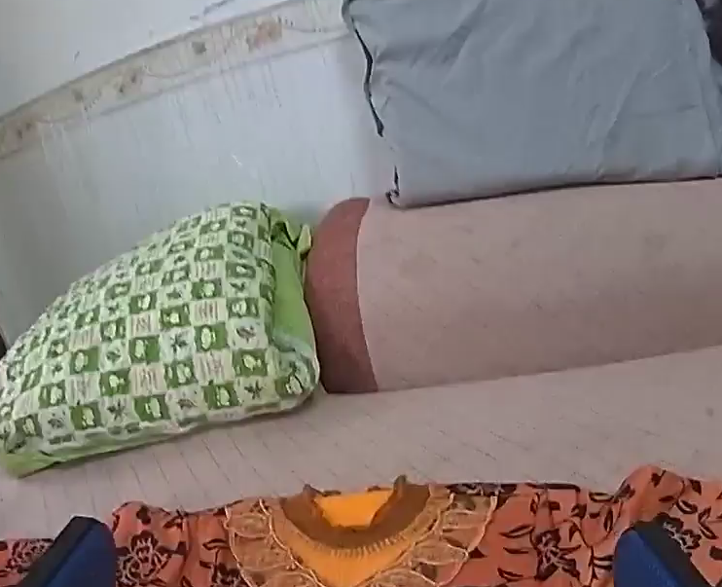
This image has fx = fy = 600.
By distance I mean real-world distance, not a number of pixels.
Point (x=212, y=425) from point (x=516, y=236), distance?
0.518 m.
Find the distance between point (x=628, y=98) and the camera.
0.847 m.
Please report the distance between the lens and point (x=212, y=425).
0.830 m.
